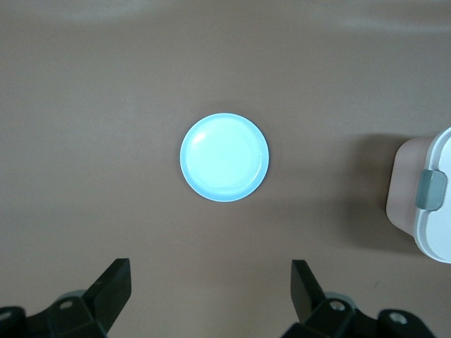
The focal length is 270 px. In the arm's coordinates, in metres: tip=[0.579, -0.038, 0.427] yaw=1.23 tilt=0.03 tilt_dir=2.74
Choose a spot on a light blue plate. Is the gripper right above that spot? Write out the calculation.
Light blue plate: pixel (224, 154)
Going straight down, the gripper lands at: (223, 188)
Gap right in the picture ≈ 0.005 m
Gap up in the picture ≈ 0.074 m
Picture right, in the arm's axes = (cos(yaw), sin(yaw)) = (cos(1.23), sin(1.23)) = (0.334, 0.942)
Picture up, in the arm's axes = (-sin(yaw), cos(yaw)) = (-0.942, 0.334)
Move = gap right · picture right + gap up · picture up = 0.005 · (0.334, 0.942) + 0.074 · (-0.942, 0.334) = (-0.068, 0.029) m
Goal = tip + move = (0.579, -0.038) + (-0.068, 0.029) = (0.511, -0.009) m
Distance to move = √((-0.068)² + 0.029²) = 0.074 m
Lined up (within 0.02 m)? 0.074 ≥ 0.02, so no
